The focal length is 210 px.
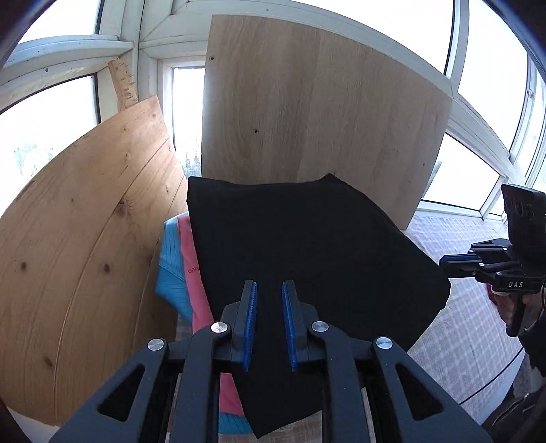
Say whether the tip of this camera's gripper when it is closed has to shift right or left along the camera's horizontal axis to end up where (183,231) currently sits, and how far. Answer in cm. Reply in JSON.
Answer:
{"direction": "left", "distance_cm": 8.5}

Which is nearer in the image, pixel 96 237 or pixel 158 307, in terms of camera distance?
pixel 96 237

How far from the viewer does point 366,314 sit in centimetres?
15.0

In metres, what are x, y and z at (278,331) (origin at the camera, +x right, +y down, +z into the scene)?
(0.006, 0.068, 0.131)

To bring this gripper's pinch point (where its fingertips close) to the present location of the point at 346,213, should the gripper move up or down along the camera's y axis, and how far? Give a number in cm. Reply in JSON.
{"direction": "up", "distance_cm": 5.4}

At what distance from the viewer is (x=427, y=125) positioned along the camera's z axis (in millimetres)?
336

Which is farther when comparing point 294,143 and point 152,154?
point 294,143

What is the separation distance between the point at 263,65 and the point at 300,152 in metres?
0.165

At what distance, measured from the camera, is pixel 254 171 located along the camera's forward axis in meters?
0.358

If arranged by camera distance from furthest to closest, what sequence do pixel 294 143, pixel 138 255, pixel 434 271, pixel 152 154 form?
pixel 294 143 > pixel 152 154 > pixel 138 255 > pixel 434 271

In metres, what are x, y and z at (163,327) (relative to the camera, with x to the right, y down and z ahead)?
(-0.140, 0.126, 0.229)

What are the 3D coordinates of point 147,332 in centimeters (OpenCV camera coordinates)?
(-14.1, 11.8, 19.2)

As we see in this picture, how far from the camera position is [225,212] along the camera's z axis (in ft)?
0.613

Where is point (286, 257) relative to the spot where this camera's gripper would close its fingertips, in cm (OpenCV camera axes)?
(1.3, -1.3, 3.9)

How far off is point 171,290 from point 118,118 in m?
0.209

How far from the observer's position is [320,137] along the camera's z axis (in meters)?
0.334

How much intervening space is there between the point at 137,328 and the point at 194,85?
41.8 centimetres

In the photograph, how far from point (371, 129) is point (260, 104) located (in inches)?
8.34

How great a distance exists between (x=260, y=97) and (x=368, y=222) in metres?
0.243

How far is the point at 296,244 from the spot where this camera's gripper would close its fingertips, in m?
0.060

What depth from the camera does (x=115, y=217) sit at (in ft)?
0.581

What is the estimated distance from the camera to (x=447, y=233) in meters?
0.514

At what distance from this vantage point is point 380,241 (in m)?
0.199

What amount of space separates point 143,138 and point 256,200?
201 mm

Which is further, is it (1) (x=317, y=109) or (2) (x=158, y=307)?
(1) (x=317, y=109)

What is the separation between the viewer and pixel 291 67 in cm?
25.4

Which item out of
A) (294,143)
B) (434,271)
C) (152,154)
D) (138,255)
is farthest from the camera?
(294,143)
